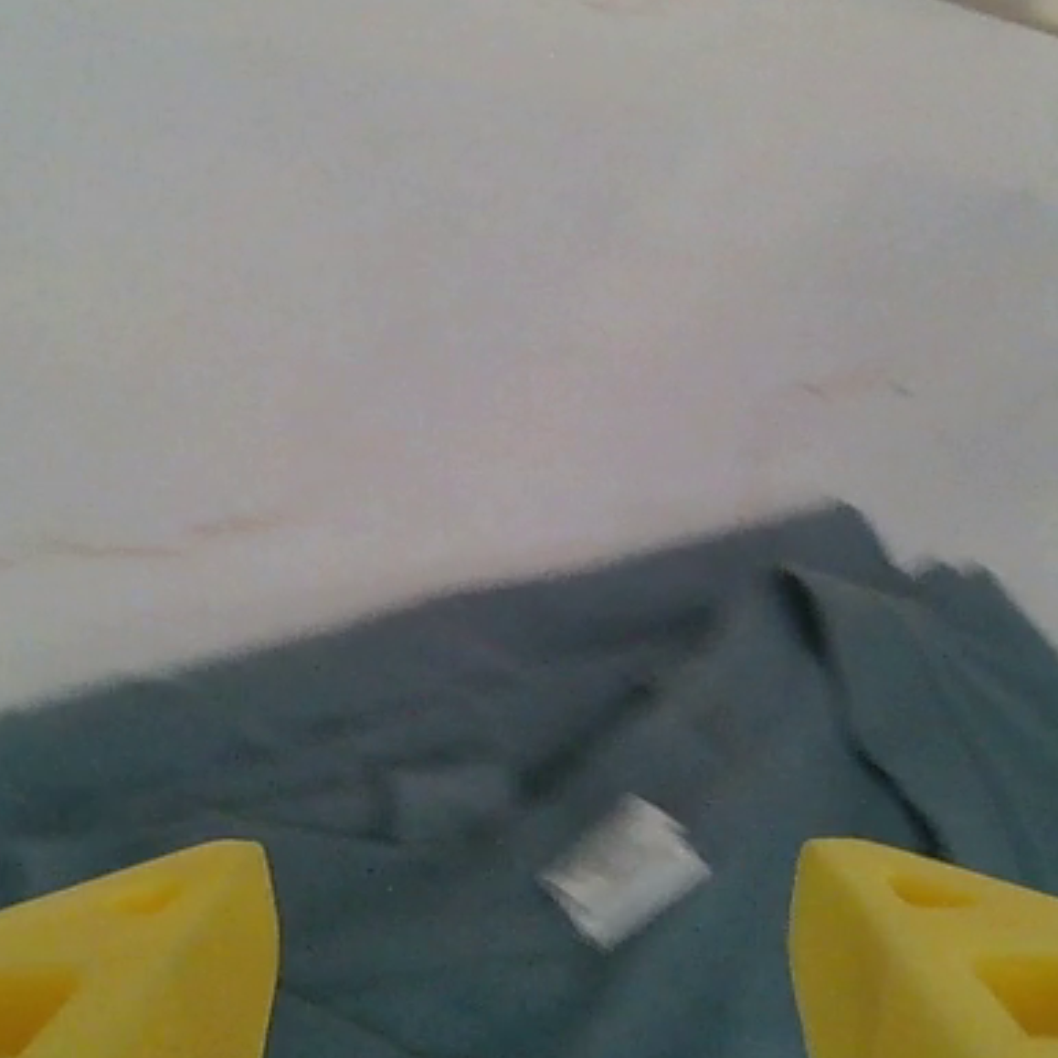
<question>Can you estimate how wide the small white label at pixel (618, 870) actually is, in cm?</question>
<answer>2.0 centimetres</answer>
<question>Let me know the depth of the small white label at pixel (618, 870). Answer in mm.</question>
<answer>213 millimetres</answer>
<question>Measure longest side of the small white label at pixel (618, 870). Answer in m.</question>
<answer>0.030 metres</answer>
